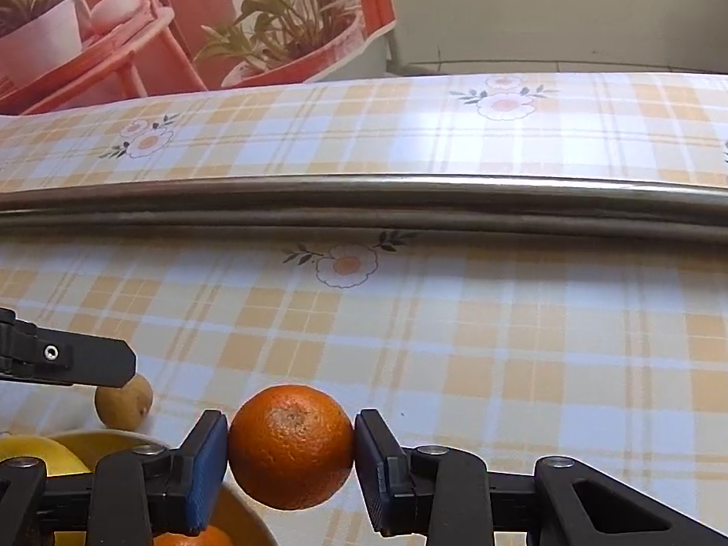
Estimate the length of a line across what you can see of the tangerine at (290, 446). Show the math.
Physical size ≈ 3.1 cm
Edges: (290, 385), (290, 510)
Size in the image = 510 − 385 = 125 px
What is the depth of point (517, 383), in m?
0.215
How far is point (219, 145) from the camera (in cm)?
40.1
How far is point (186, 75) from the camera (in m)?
0.882
